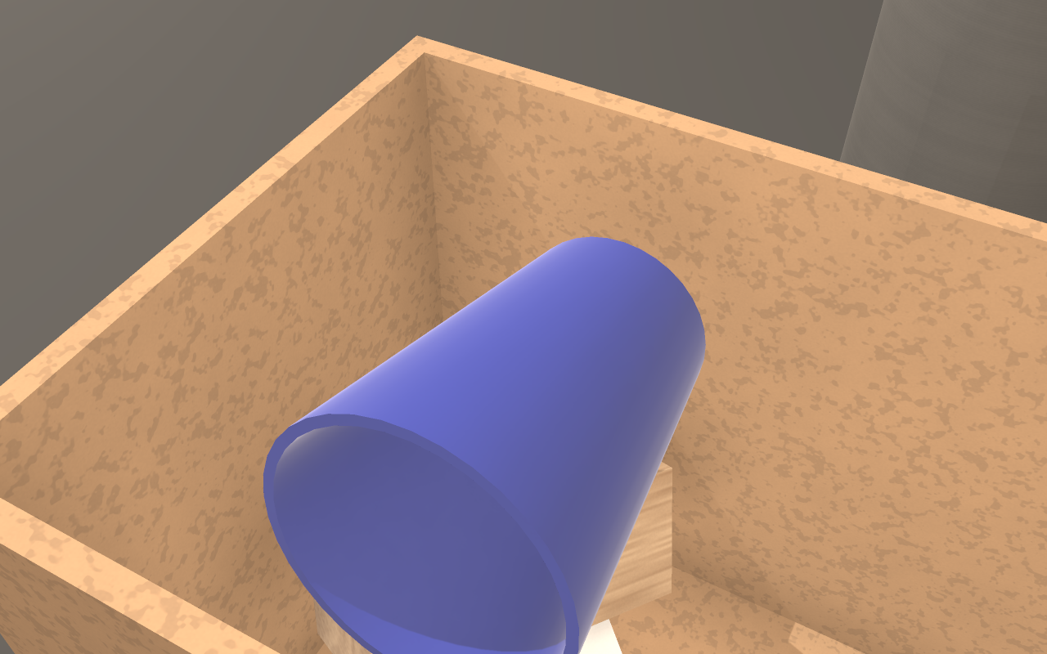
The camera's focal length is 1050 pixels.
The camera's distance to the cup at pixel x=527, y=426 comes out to 22.0 centimeters.
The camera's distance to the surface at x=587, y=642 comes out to 36.0 centimeters.
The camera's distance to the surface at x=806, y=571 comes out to 40.5 centimeters.
